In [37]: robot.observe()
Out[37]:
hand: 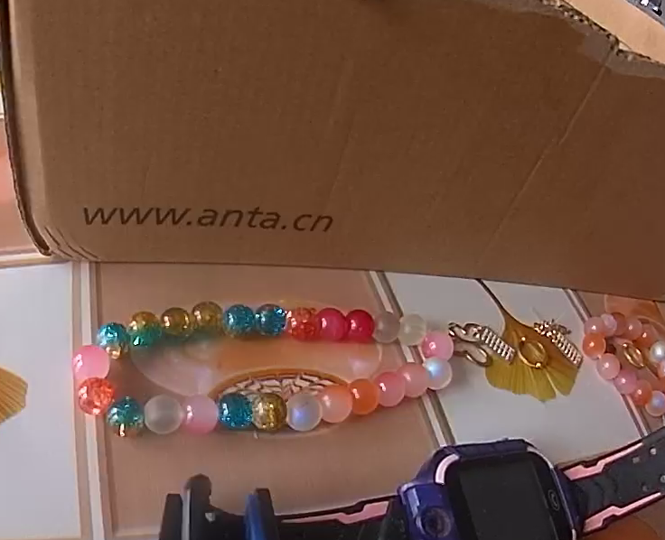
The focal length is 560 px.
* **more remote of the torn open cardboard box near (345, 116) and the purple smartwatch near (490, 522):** The torn open cardboard box.
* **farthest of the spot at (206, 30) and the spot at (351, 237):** The spot at (351, 237).
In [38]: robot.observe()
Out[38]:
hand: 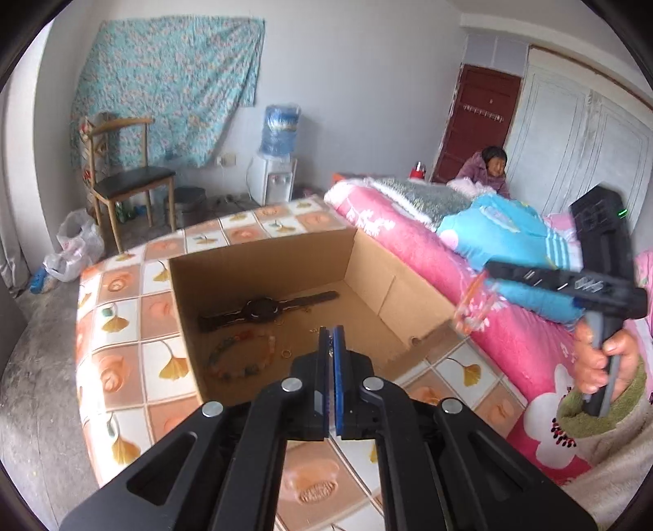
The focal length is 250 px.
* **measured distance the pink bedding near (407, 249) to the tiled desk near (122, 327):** 0.62 meters.
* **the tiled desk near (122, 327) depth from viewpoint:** 0.28 meters.
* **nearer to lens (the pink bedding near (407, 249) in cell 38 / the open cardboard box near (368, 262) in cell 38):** The open cardboard box.
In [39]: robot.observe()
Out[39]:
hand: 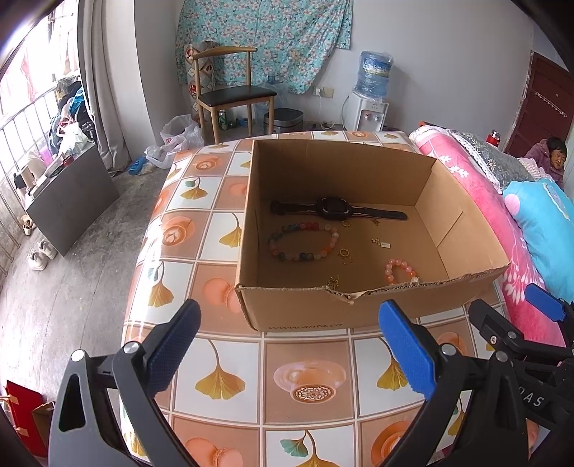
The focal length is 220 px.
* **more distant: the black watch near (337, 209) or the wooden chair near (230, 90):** The wooden chair.
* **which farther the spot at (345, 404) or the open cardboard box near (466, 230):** The open cardboard box near (466, 230).
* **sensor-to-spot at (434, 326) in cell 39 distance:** 0.23 meters.
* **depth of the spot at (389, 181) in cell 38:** 0.81 meters.
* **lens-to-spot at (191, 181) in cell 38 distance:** 1.57 meters.
